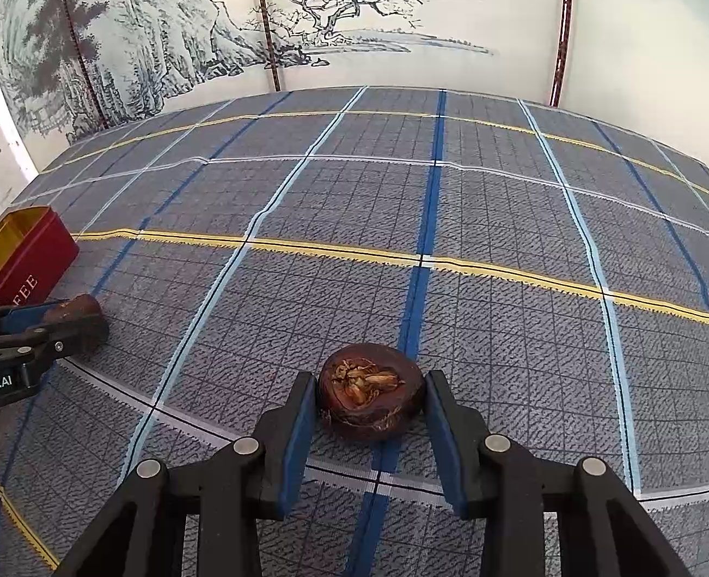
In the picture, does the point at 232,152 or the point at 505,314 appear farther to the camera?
the point at 232,152

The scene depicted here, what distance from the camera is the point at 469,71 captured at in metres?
0.427

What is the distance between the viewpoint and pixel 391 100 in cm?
34.6

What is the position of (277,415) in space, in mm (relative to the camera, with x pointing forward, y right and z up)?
(91, -22, -37)

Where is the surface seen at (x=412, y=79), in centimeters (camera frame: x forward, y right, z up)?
(46.5, 9.1, 34.3)

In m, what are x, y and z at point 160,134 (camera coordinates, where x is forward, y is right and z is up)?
(0.382, -0.277, 0.219)

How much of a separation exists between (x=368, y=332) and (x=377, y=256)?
0.155ft

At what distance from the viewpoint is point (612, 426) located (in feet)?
0.326

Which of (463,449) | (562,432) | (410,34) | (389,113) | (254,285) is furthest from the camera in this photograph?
(410,34)

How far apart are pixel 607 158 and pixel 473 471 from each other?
33.5 cm

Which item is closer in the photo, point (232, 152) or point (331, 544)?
point (331, 544)

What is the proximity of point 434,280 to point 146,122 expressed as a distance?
23.38 inches

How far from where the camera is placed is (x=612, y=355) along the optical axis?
120 millimetres

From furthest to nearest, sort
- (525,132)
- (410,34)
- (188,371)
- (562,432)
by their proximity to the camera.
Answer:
(410,34)
(525,132)
(188,371)
(562,432)

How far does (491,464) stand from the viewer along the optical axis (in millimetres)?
68

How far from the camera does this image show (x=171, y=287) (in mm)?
176

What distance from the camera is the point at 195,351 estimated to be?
5.72 inches

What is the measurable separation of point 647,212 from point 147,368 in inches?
14.06

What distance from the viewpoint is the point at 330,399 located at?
0.105 meters

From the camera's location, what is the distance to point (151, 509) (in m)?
0.051

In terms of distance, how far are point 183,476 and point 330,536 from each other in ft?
0.183

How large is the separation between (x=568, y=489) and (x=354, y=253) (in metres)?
0.146

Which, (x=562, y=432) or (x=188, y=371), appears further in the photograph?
(x=188, y=371)
